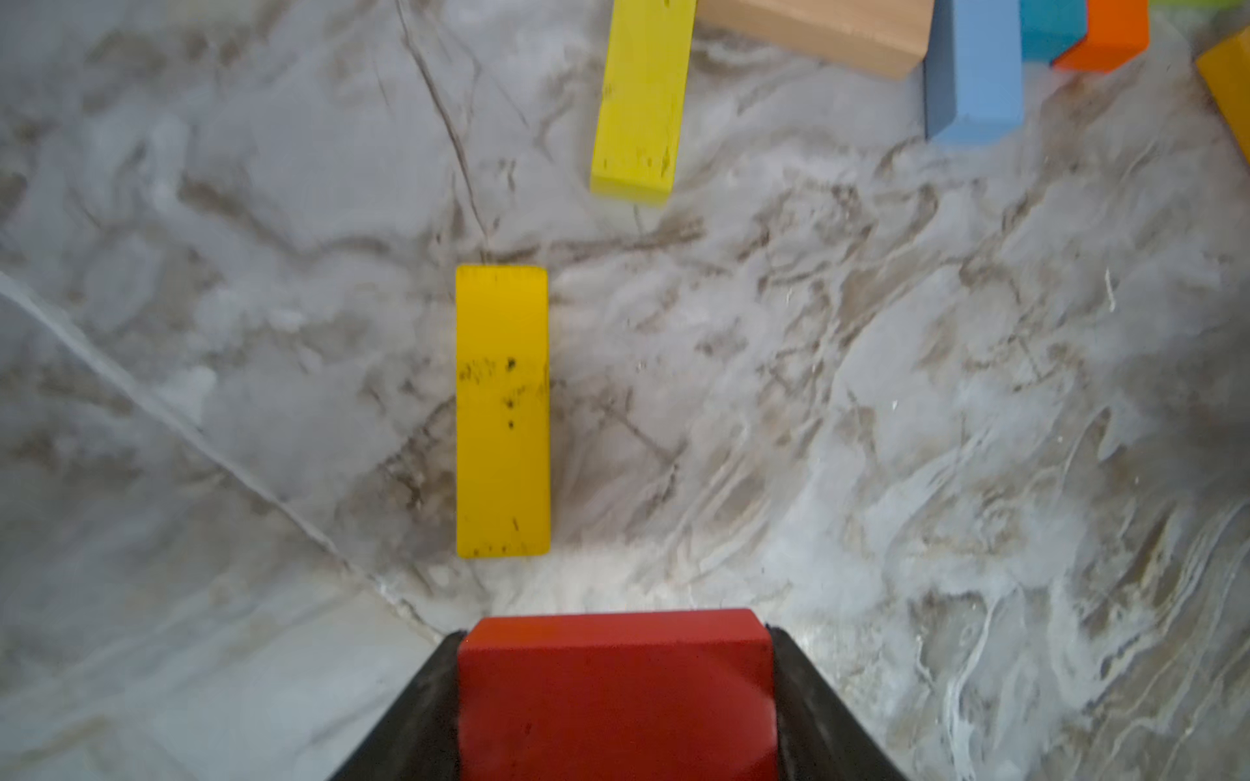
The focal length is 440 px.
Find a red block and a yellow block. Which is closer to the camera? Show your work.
Red block: pixel (613, 696), depth ≈ 7.9 cm
Yellow block: pixel (502, 411), depth ≈ 14.3 cm
Compare the depths: 7.9 < 14.3
Closer: red block
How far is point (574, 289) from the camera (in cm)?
16.2
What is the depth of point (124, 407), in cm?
14.3
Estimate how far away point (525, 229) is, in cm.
16.0
